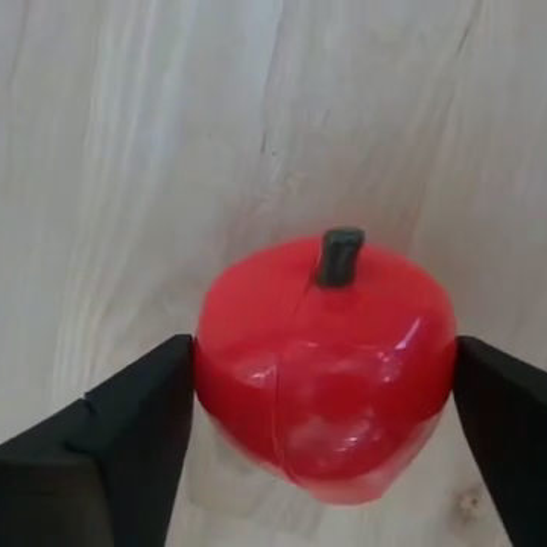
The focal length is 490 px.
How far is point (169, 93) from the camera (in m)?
0.13
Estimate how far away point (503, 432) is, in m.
0.09
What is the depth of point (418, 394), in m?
0.09
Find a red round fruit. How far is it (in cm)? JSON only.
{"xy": [321, 379], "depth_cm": 8.6}
